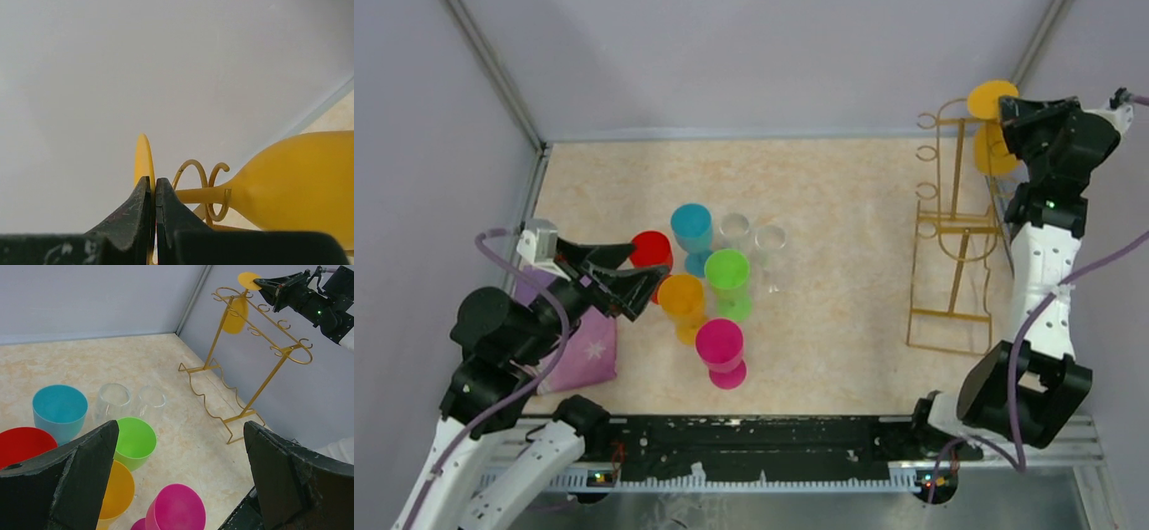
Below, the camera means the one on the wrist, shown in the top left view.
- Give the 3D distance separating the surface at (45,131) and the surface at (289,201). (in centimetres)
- about 50.1 cm
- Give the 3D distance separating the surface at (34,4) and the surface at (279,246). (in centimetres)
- about 45.6 cm
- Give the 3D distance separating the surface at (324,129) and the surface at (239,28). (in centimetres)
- about 24.8 cm
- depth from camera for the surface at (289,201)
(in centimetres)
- about 15.1 cm
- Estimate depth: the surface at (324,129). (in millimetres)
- about 521 mm
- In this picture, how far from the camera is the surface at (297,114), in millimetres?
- about 576 mm
